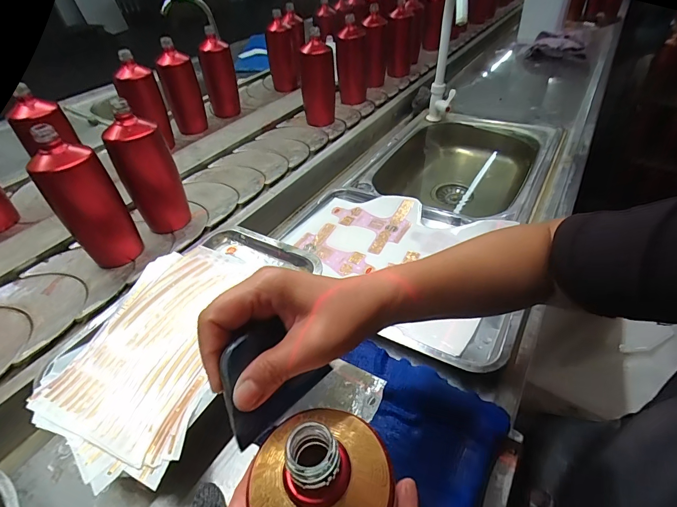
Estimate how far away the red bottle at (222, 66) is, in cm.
98.2
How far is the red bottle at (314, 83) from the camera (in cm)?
90.4
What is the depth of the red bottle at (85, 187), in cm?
52.4
